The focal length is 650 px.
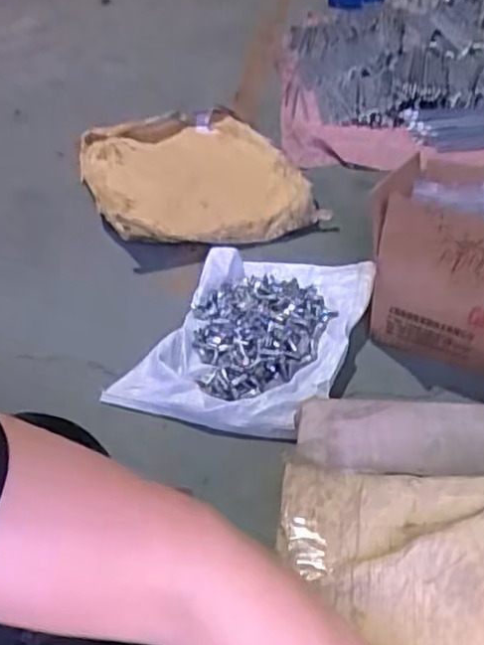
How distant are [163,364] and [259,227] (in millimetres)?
584

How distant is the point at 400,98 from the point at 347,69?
44.4 centimetres

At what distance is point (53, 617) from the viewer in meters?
0.250

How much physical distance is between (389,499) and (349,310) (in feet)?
2.784

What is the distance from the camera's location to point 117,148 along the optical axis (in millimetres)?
2135

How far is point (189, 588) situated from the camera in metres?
0.251

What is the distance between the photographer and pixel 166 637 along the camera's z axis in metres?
0.264

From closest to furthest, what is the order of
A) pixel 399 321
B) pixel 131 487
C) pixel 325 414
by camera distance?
pixel 131 487
pixel 325 414
pixel 399 321

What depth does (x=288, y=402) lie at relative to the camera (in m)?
1.044

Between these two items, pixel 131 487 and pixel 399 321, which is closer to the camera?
pixel 131 487

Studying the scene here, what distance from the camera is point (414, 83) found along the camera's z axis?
2344mm

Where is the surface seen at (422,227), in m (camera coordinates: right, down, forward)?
(0.298, -0.146, 1.086)

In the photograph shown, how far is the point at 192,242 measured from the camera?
1.564 meters

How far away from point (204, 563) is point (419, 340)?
0.981 m

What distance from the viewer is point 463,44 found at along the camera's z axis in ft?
8.337

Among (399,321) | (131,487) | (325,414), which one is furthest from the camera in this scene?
(399,321)

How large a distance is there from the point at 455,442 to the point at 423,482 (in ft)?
0.331

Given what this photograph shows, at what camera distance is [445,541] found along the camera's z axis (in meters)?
0.423

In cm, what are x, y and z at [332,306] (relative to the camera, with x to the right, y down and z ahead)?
(18.6, -2.3, 132.7)

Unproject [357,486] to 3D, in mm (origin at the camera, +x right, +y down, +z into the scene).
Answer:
(95, 135, 509)

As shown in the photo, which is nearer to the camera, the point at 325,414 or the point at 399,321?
the point at 325,414

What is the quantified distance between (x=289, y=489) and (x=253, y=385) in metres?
0.617
